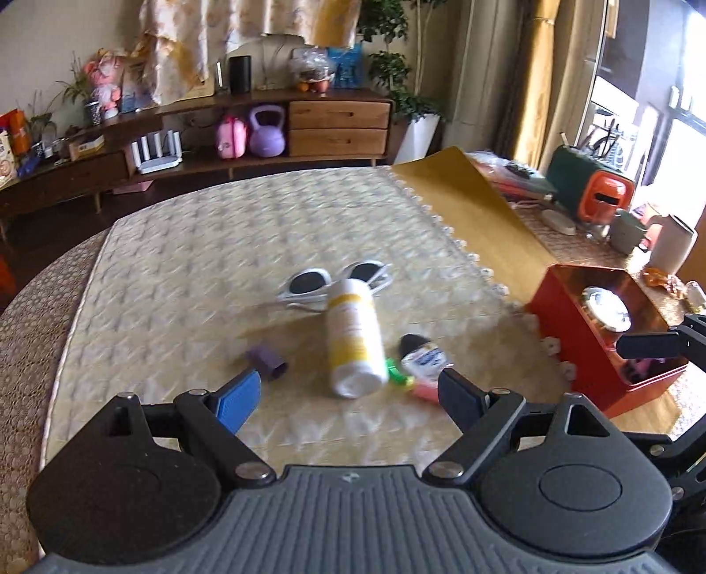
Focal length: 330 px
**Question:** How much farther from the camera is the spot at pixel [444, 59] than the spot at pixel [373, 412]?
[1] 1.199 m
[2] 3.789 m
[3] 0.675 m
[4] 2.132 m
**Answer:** 1

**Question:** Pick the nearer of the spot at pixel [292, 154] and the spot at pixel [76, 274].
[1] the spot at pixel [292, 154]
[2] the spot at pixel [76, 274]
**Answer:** 2

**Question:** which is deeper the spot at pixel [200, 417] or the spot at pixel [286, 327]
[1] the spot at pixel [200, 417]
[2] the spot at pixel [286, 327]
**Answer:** 2

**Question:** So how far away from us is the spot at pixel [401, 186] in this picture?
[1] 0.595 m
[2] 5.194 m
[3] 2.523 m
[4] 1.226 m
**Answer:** 1

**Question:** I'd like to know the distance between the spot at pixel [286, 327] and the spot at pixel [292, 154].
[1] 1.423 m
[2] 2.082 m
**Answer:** 1

